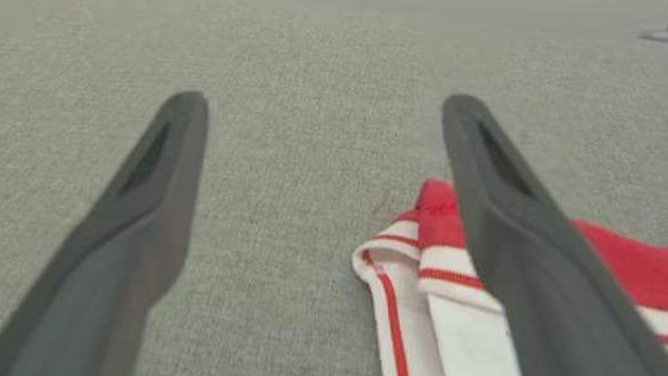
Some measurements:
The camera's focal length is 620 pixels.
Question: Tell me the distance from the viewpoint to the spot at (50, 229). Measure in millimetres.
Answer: 245 millimetres

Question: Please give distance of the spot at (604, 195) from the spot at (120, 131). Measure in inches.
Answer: 8.6 inches

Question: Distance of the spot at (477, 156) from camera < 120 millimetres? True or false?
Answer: true

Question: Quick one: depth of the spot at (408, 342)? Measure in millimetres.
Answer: 210 millimetres

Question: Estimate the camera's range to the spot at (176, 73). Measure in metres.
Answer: 0.334 metres

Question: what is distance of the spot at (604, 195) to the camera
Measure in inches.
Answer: 10.5 inches

